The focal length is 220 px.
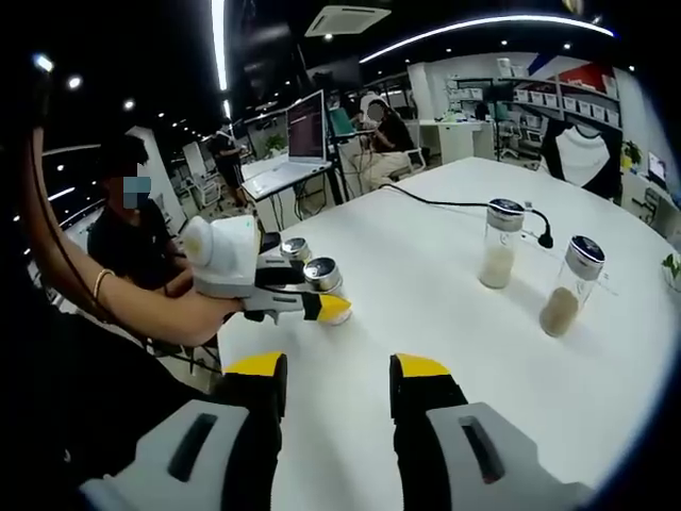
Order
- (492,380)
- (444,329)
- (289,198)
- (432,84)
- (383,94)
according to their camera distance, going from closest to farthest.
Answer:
1. (492,380)
2. (444,329)
3. (289,198)
4. (432,84)
5. (383,94)

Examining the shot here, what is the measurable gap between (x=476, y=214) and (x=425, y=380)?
511 mm

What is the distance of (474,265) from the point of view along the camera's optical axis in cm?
33.1

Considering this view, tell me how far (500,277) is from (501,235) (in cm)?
6.9

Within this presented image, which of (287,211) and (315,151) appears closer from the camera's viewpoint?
(315,151)

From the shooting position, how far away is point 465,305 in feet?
0.899

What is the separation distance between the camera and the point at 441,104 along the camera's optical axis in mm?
4399

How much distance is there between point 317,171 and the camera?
2.123ft

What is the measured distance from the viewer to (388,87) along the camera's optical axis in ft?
15.632

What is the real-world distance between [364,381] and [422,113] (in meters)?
6.478

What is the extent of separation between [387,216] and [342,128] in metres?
1.480

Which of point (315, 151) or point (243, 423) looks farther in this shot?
point (315, 151)

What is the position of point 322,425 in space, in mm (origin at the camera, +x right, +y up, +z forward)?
(-15, -183, 190)

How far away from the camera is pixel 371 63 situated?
4.275 m

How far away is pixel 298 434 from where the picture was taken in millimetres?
183

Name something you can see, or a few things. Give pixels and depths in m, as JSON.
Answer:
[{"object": "monitor", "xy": [305, 128], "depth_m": 0.701}]

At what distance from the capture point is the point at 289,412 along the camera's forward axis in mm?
208

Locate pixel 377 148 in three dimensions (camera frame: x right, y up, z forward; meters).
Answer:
(0.408, 1.077, 2.064)
